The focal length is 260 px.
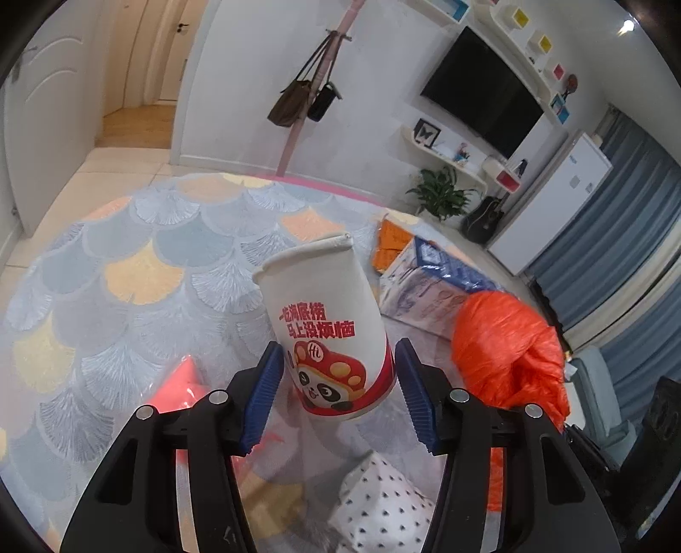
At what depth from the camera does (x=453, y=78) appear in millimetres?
1159

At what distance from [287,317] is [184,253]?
10.9 centimetres

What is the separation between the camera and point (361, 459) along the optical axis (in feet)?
0.42

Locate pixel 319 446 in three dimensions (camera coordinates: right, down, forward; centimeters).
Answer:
(-1.2, 9.1, 12.5)

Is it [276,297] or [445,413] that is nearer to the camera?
[445,413]

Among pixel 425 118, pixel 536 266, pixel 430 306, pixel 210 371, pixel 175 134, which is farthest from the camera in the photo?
pixel 536 266

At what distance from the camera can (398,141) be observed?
157.7cm

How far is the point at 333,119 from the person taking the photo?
4.494 feet

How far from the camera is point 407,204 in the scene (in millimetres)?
2043

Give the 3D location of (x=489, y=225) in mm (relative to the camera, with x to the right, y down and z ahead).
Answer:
(1514, -581, 2326)

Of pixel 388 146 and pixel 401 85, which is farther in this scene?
pixel 388 146

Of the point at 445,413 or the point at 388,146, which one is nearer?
the point at 445,413

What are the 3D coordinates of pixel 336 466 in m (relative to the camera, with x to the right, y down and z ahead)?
(-0.002, 0.103, 0.120)

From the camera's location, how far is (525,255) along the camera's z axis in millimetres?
2198

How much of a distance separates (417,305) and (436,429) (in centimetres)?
12.9

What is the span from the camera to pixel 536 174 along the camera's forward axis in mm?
1986

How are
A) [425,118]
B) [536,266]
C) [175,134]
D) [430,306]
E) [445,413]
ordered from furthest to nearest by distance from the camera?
1. [536,266]
2. [425,118]
3. [175,134]
4. [430,306]
5. [445,413]

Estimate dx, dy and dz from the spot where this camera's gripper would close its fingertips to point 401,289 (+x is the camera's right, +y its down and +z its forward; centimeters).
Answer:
(4.3, -3.0, 4.9)

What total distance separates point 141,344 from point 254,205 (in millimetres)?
150

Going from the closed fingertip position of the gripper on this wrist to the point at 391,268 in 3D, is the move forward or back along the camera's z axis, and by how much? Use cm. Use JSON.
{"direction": "forward", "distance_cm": 7.4}

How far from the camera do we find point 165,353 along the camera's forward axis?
119mm

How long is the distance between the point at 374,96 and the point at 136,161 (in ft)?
5.17

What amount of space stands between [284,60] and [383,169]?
1.02 metres

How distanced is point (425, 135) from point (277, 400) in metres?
1.89

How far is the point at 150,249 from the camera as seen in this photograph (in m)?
0.15

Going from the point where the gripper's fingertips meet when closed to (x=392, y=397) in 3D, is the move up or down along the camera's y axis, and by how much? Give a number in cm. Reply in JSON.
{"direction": "down", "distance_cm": 4.3}

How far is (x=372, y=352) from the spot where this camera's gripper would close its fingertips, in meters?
0.03
